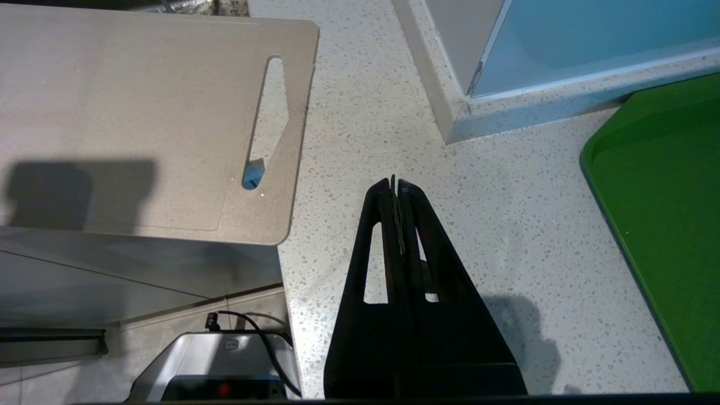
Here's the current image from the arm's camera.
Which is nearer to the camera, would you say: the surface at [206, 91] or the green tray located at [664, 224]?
the green tray located at [664, 224]
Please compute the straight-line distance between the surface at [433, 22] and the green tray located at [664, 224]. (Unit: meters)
0.253 meters
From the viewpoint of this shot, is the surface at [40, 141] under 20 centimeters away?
no
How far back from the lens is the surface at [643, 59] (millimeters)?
289 millimeters
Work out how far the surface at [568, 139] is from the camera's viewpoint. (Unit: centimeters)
32.5 centimeters
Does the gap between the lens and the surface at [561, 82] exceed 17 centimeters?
yes
